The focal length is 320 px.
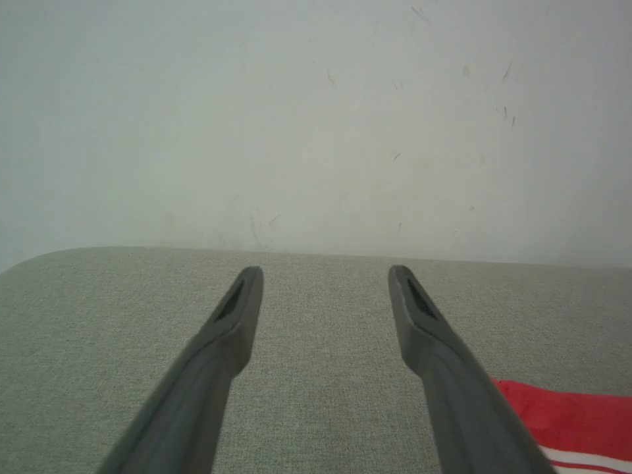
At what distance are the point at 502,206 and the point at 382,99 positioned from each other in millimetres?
292

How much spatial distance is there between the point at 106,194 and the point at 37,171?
0.112m

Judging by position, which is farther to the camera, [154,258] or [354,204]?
[354,204]

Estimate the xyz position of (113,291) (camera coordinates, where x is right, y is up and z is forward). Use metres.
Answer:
(-0.211, -0.057, 0.348)

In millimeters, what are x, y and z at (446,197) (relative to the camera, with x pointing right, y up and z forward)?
(228, 70, 554)

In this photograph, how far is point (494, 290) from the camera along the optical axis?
359 mm

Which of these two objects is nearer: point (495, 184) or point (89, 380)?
point (89, 380)

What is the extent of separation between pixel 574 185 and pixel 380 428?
57.4 centimetres

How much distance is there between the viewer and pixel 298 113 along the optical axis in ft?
1.611

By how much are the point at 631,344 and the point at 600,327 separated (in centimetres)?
2.8

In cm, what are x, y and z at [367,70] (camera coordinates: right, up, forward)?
(7.3, 24.2, 45.9)

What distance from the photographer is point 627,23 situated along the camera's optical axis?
41.6cm

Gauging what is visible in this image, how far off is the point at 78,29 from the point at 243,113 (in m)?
0.243

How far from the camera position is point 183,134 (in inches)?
20.06

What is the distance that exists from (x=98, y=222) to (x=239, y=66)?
37.3 cm

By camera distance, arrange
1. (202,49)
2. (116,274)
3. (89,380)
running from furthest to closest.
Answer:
(202,49)
(116,274)
(89,380)

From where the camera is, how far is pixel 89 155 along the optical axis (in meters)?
0.527

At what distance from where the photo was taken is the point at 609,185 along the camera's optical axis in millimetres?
538

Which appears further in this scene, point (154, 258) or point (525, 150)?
point (525, 150)

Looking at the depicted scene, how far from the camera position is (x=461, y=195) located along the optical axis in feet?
1.813

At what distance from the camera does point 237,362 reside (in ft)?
0.262

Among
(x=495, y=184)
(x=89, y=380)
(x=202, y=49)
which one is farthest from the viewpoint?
(x=495, y=184)

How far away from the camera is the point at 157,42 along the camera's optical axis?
44.6 centimetres
